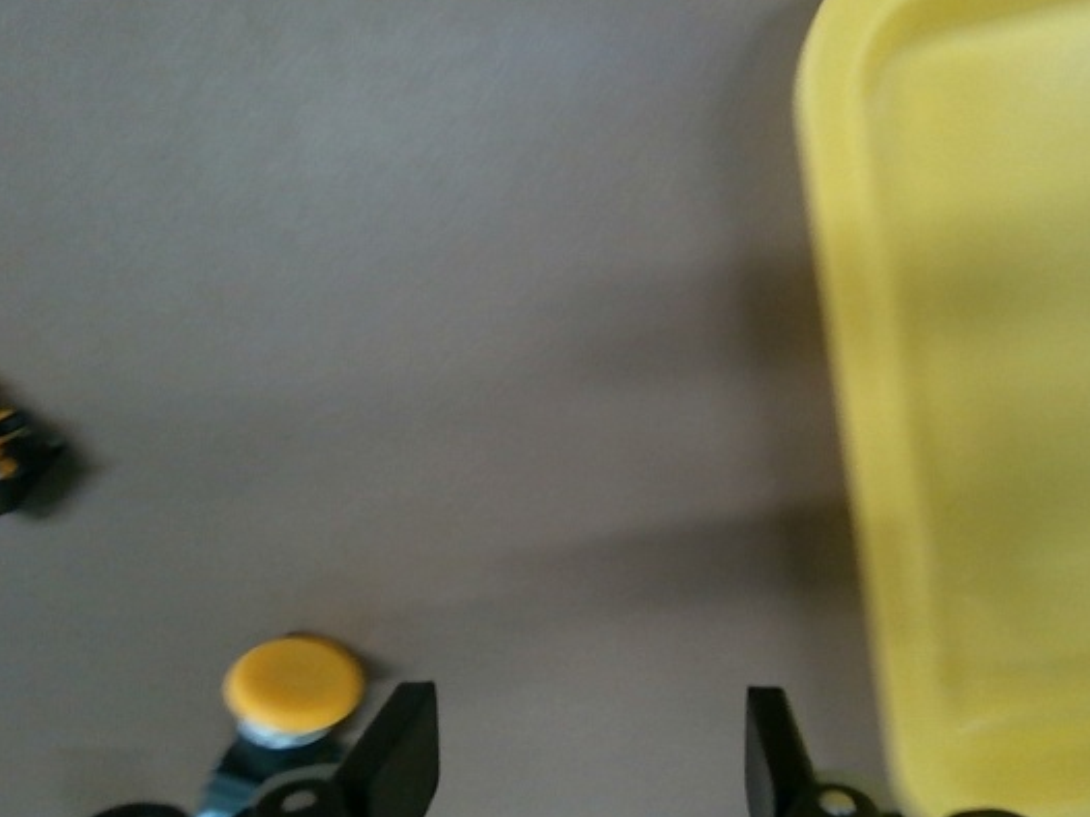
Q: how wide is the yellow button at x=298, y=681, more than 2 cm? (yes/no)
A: yes
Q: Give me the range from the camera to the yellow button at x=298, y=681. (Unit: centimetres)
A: 24.9
